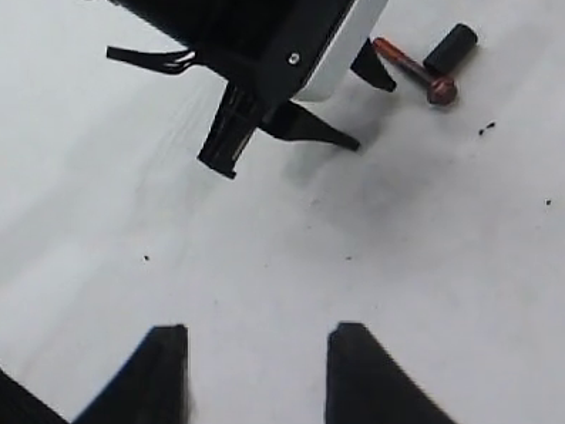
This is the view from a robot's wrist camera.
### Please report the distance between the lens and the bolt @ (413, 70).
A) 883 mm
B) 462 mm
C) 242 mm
B) 462 mm

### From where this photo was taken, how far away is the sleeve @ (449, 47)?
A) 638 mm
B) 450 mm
B) 450 mm

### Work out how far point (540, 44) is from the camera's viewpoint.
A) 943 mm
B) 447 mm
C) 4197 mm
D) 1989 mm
B) 447 mm

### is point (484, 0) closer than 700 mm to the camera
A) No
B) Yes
B) Yes

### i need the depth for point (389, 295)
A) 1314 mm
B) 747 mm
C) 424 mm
C) 424 mm

